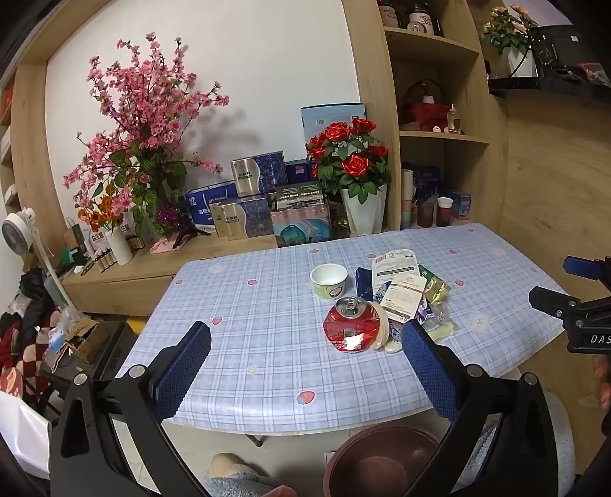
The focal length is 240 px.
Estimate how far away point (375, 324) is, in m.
0.367
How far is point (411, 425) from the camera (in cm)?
36.4
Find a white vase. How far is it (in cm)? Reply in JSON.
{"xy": [364, 213], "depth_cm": 79.6}
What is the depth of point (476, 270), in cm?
54.2
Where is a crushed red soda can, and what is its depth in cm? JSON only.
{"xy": [351, 324], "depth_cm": 36.7}
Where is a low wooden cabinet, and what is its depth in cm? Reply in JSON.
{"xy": [125, 275], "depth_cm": 88.2}
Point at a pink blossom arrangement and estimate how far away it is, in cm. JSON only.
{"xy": [145, 125], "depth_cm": 70.9}
